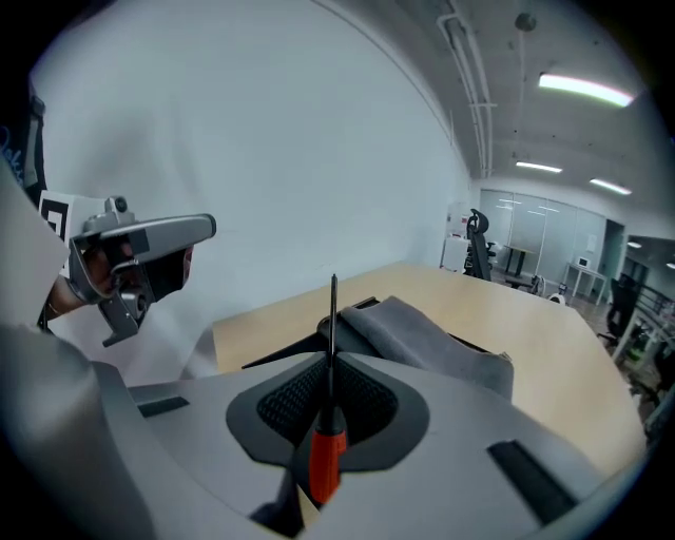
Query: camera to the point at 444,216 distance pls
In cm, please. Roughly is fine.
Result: 169 cm
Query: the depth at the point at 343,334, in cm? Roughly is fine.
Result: 23 cm
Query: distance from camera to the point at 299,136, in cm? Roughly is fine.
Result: 40 cm
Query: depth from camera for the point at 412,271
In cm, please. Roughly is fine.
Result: 78 cm
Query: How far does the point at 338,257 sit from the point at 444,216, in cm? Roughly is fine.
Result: 179 cm
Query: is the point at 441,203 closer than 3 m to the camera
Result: Yep
